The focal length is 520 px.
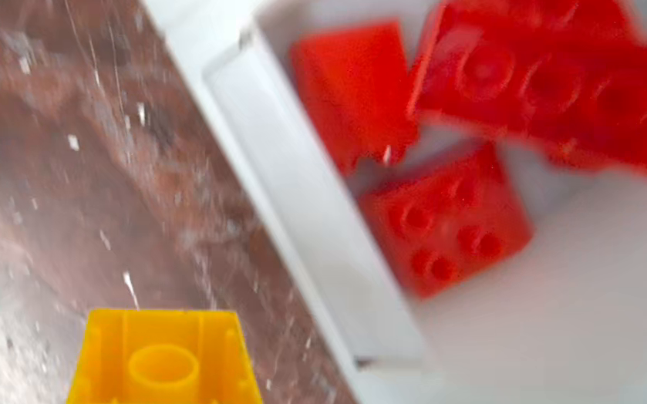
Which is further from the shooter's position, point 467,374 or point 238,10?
point 467,374

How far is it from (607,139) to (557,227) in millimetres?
42

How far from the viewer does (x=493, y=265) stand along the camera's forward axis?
0.628 feet

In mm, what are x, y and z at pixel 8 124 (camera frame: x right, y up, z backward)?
(-108, 24, -157)

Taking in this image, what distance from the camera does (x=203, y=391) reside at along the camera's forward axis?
0.10 m

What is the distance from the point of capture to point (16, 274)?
16.4 centimetres

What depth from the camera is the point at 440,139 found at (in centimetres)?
19.5

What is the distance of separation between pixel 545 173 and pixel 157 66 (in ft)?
0.45

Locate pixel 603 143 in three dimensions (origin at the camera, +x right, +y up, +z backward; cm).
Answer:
(6.7, 1.6, -16.2)

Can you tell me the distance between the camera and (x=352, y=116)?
170 mm

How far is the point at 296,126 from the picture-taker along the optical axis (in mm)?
141

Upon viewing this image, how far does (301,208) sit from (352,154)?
0.03 meters

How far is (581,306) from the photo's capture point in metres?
0.16

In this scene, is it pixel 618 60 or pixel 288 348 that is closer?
pixel 618 60

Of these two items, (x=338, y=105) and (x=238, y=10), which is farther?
(x=338, y=105)

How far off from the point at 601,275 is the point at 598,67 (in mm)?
50

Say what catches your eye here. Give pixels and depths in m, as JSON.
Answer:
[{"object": "yellow lego", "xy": [163, 390], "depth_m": 0.088}]

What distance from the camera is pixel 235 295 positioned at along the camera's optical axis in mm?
187
